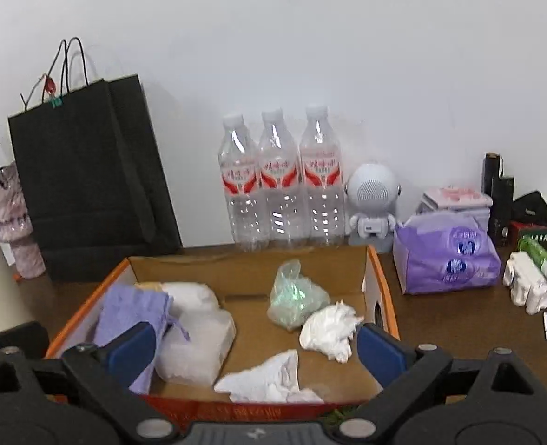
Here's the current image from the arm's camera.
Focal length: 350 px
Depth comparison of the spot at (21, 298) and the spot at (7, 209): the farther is the spot at (7, 209).
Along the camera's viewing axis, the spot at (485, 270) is 376 millimeters out.
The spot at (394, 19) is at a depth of 447 millimeters.
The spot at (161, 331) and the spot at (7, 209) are 460 millimeters apart.
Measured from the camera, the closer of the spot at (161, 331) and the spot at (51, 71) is the spot at (161, 331).
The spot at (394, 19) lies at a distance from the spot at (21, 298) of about 696 millimeters.
